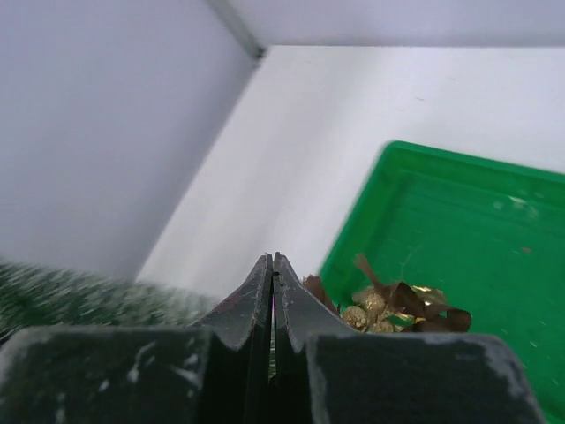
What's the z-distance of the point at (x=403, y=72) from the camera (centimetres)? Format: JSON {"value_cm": 59.8}
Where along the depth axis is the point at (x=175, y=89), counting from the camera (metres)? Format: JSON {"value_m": 0.748}
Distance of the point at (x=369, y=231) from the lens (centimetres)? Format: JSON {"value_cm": 50.7}
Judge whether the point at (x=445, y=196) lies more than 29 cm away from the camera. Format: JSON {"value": true}
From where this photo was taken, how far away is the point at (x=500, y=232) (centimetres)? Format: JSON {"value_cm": 42.9}
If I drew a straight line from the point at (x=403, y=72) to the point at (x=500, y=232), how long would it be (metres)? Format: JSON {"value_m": 0.324}
